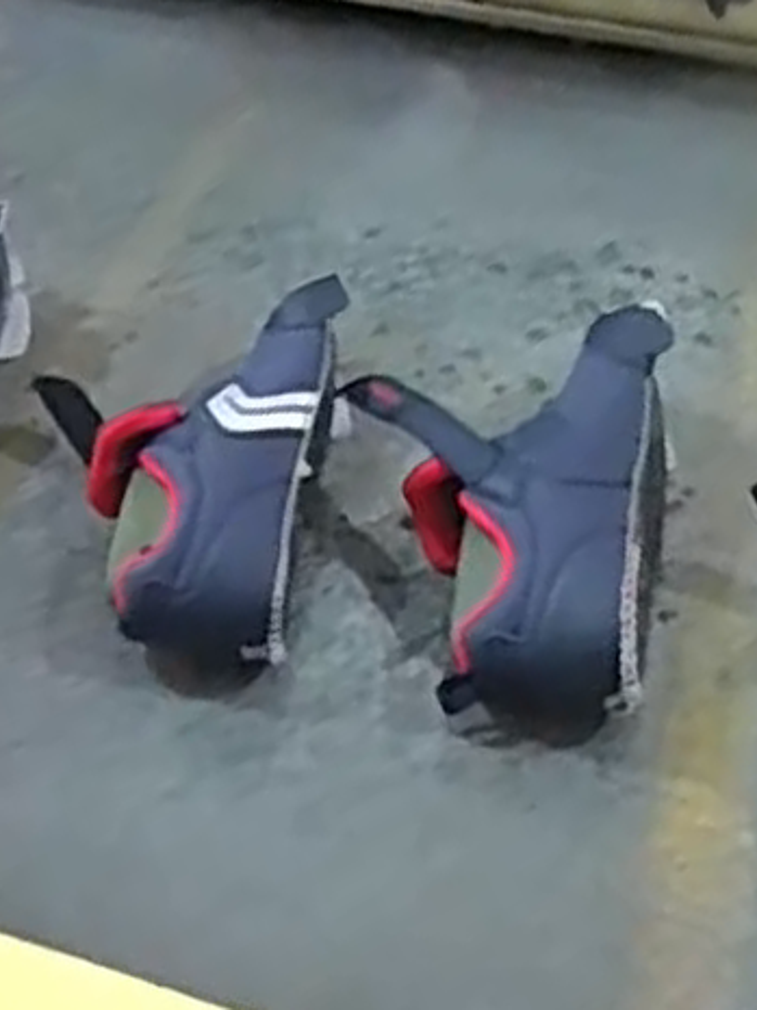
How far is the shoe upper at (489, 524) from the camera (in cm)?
69.3
